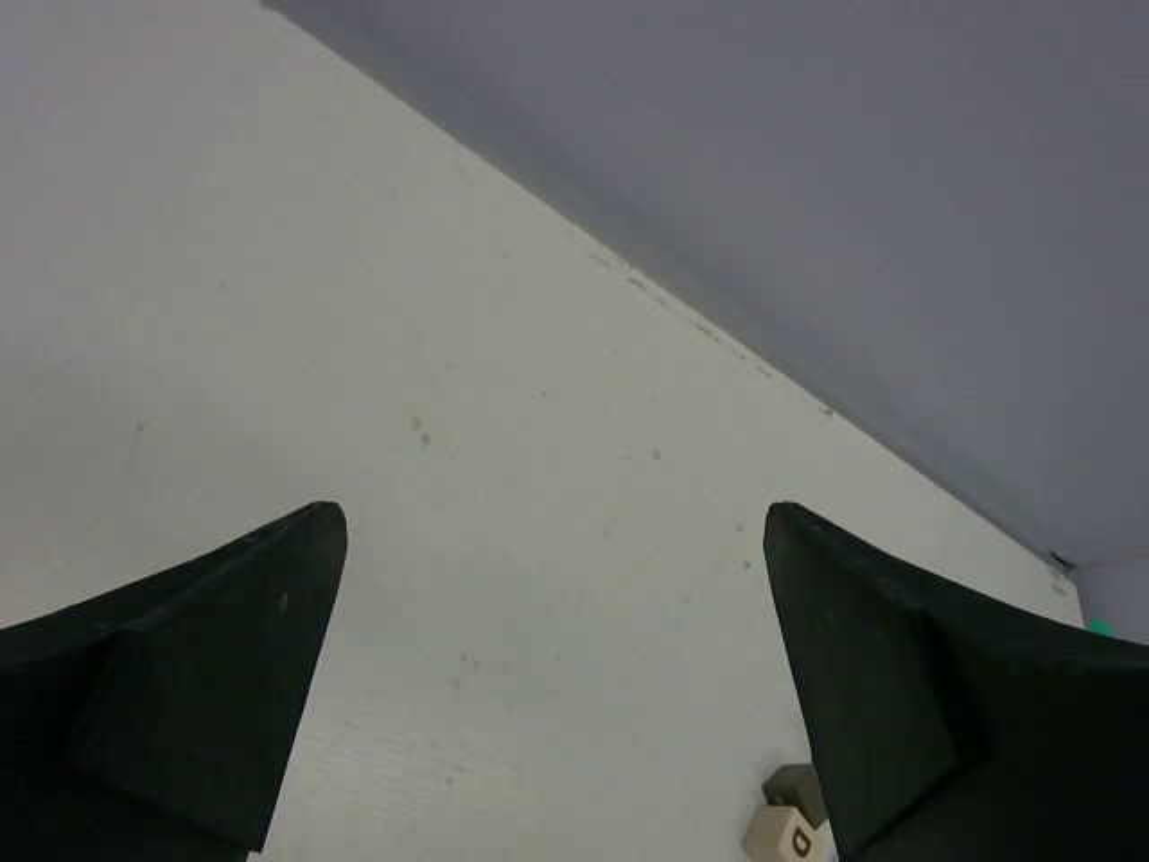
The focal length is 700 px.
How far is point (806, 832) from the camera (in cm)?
42.4
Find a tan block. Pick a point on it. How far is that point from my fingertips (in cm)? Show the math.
Where the fingertips would meet: pixel (547, 552), depth: about 14.8 cm
Tan block: pixel (780, 835), depth: about 41.4 cm
Ahead = object depth - fingertip depth = 41.4 - 14.8 = 26.6 cm
Right of the fingertips: about 12.4 cm
Down from the fingertips: about 21.4 cm
Straight-line distance = sqrt(ahead^2 + right^2 + down^2) = sqrt(26.6^2 + 12.4^2 + 21.4^2) = 36.3 cm
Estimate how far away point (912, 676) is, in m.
0.084
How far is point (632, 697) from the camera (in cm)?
43.6
